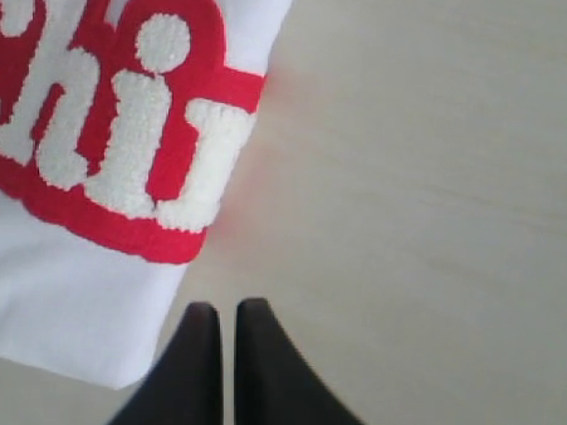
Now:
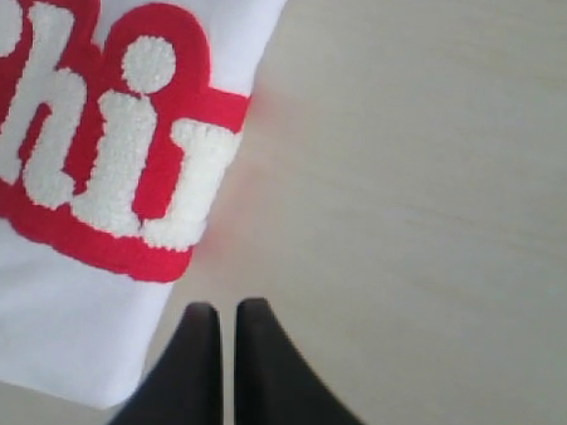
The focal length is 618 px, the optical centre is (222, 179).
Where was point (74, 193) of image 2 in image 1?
[88, 173]
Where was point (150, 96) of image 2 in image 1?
[164, 75]
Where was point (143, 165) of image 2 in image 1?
[158, 145]
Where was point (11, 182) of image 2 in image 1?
[24, 163]
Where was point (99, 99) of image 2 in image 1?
[113, 79]
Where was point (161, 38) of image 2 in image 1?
[175, 16]
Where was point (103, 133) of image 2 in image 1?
[117, 113]
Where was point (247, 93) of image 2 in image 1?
[262, 72]
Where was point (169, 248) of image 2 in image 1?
[182, 229]
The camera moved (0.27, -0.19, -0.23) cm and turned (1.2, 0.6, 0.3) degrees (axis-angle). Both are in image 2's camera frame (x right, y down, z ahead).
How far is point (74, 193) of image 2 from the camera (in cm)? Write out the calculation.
Same point in image 1: (88, 173)
Lens distortion: small
Corrected for the turn = (88, 173) rotated by (-1.2, -0.6, -0.3) degrees = (81, 187)
Disparity in x = 81 - 74 = 7 px, too small to triangulate
Depth ≈ 22.2 cm
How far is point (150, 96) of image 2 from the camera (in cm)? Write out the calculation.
Same point in image 1: (164, 75)
Lens distortion: small
Corrected for the turn = (164, 75) rotated by (-1.2, -0.6, -0.3) degrees = (157, 88)
Disparity in y = 88 - 96 = -8 px, too small to triangulate
Depth ≈ 20.8 cm
